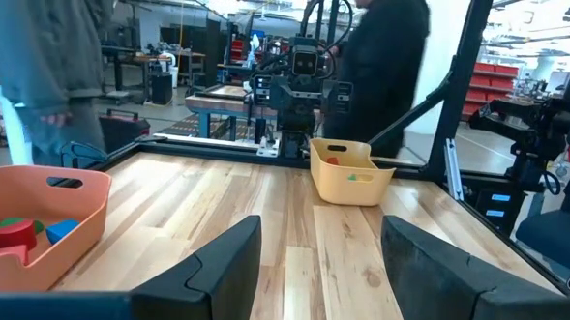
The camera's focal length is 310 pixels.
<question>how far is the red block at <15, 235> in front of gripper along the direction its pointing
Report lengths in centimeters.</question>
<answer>about 20.2 centimeters</answer>
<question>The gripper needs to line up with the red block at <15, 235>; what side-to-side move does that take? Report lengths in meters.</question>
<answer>0.320 meters left</answer>
